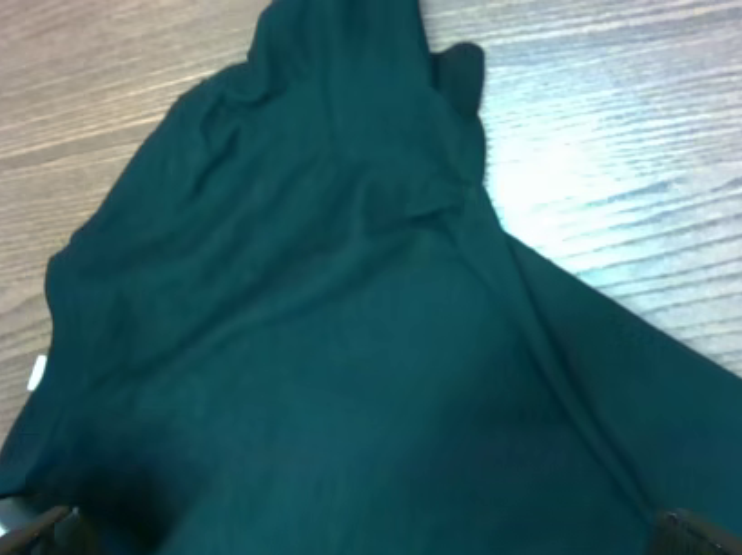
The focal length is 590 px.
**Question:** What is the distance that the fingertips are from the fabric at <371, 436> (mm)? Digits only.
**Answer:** 264

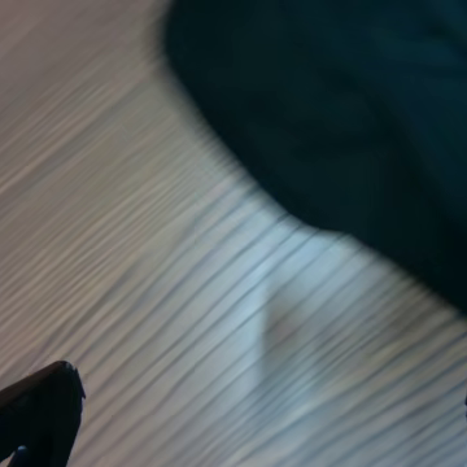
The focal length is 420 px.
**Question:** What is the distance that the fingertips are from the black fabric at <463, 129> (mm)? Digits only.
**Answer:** 160

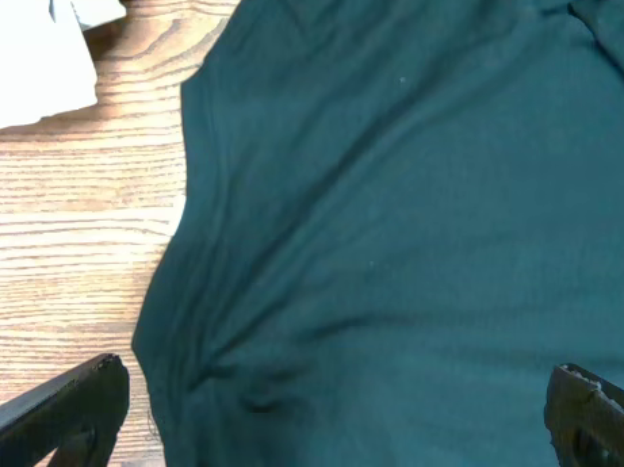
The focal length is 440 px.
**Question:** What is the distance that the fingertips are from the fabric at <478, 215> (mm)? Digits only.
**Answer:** 226

